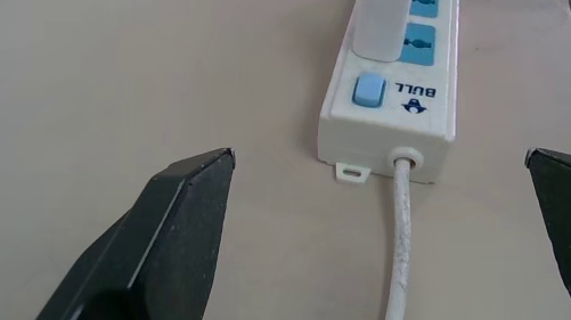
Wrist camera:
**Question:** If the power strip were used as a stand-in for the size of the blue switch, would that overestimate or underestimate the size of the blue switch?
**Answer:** Overestimate

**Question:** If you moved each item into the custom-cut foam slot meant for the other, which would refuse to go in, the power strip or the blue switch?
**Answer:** The power strip

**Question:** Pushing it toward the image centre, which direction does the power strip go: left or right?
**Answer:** Left

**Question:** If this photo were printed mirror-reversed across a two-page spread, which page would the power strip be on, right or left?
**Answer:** Left

